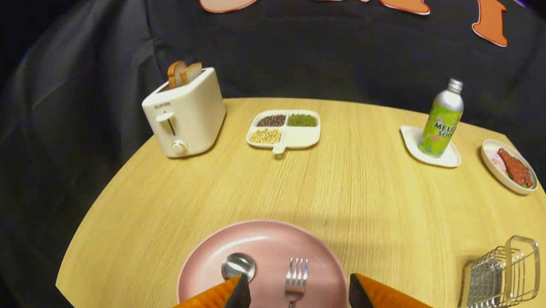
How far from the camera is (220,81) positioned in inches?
34.03

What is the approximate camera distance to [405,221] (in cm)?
28.0

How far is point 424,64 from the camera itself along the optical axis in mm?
523

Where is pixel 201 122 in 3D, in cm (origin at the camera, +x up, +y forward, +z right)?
(8.0, 44.4, -15.1)

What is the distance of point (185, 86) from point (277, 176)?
0.949 feet

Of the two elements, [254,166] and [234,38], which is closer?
[254,166]

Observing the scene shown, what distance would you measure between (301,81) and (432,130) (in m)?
0.50

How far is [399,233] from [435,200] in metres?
0.11

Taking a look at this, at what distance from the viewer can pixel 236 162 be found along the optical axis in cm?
45.2

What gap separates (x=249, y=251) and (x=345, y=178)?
22.2 centimetres

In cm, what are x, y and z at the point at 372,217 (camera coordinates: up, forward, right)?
(-10.8, 29.9, 15.3)

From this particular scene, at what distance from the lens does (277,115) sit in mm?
572

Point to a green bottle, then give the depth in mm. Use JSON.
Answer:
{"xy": [441, 119], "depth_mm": 337}

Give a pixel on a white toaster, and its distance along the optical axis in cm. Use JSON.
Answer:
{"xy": [185, 113], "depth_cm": 41.1}

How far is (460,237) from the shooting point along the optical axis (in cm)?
22.7

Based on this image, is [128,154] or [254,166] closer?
[254,166]

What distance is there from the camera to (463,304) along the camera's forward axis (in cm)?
12.5

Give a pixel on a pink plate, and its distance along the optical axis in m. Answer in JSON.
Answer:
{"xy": [267, 245], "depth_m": 0.269}

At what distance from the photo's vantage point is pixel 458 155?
375 millimetres

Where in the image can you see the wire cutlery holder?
[503, 276]

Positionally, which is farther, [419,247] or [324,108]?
[324,108]
